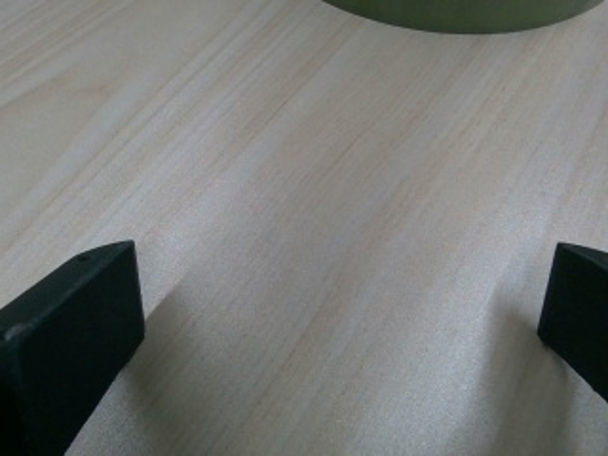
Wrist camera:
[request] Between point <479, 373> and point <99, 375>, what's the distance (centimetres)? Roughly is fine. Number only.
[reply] 8
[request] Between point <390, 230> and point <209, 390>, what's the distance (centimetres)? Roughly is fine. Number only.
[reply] 6
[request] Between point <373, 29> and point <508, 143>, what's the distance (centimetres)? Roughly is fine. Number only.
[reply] 6
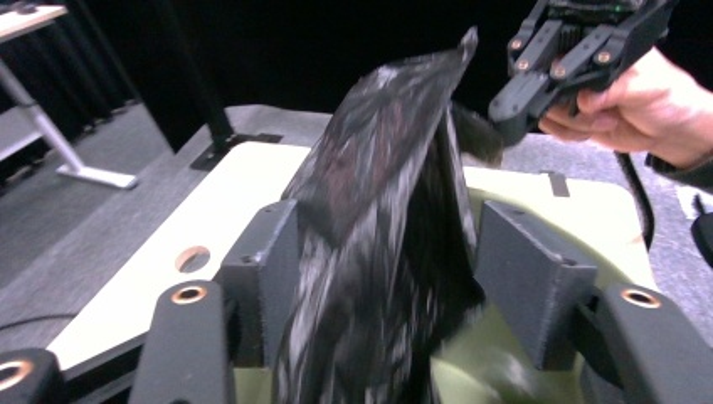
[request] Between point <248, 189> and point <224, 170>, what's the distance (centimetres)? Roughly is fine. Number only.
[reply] 7
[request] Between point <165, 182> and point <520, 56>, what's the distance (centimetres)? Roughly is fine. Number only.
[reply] 176
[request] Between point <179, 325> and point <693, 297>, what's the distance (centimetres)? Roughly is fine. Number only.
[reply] 140
